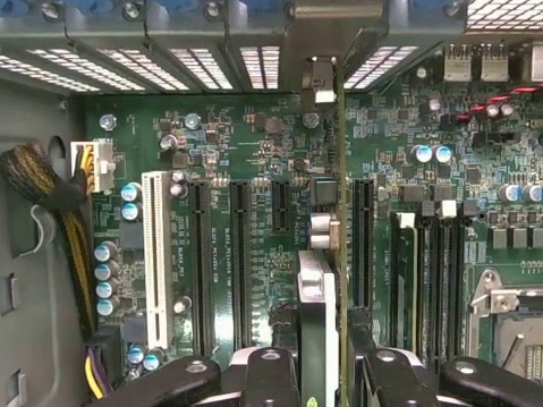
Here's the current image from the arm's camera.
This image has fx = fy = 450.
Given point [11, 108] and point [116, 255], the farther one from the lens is point [116, 255].
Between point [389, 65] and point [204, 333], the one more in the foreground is point [389, 65].
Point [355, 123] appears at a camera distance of 9 in.
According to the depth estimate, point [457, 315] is 9 in from the camera.
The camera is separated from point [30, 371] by 7 in.
